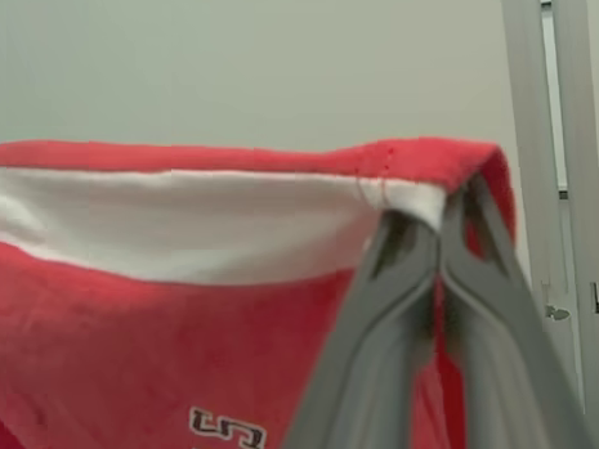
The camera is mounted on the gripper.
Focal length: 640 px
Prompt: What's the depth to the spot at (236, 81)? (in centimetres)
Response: 73.2 centimetres

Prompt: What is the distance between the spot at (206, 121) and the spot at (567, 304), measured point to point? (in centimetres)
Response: 45.2 centimetres

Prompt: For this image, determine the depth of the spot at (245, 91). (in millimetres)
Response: 732 millimetres

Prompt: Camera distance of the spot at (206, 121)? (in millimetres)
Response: 765 millimetres

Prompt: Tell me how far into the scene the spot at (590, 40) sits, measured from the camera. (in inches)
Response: 22.2 inches

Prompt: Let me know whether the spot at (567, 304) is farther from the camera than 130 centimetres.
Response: no

